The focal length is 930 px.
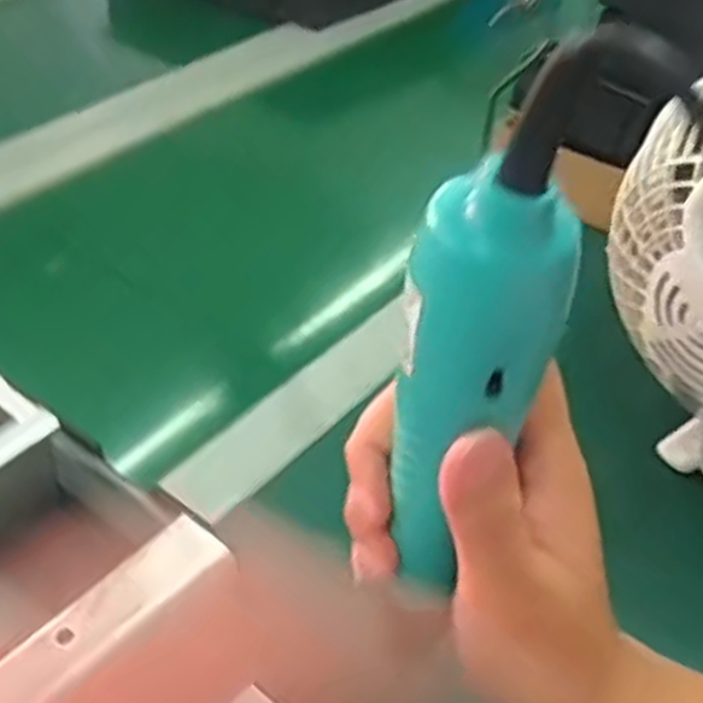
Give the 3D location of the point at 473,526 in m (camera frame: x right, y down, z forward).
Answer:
(0.032, 0.047, 0.252)

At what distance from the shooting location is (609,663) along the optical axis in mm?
281

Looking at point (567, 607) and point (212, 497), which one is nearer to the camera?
point (567, 607)

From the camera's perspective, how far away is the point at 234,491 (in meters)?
0.515

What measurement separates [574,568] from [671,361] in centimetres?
24.0

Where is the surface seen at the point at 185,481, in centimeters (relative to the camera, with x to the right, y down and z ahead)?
(-9.2, 7.2, 50.9)

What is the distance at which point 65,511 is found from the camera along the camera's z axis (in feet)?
1.074

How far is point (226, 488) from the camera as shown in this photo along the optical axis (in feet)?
1.684

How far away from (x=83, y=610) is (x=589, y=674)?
14.6 centimetres

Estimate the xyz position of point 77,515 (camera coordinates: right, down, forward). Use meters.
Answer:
(-0.098, 0.059, 0.329)

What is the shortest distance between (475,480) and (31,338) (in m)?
0.741

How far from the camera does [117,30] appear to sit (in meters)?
1.220

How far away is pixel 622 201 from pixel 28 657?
0.364m

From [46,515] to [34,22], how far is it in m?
0.686

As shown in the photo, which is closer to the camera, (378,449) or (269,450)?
(378,449)

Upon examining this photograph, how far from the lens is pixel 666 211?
448 millimetres

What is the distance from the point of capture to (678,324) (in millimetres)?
462

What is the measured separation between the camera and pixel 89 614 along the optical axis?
0.258 metres

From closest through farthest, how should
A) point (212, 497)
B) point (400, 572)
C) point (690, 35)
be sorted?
point (400, 572) → point (212, 497) → point (690, 35)

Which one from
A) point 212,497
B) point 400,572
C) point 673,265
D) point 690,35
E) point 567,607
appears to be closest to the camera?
point 567,607

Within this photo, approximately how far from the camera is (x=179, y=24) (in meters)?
1.156

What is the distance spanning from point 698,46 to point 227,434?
0.394 m

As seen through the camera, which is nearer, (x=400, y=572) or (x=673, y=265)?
(x=400, y=572)
